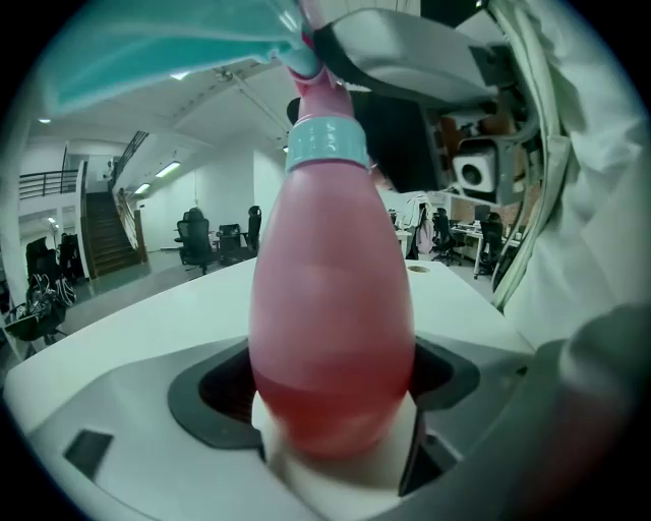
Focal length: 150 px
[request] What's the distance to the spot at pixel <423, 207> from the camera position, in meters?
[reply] Approx. 1.57 m
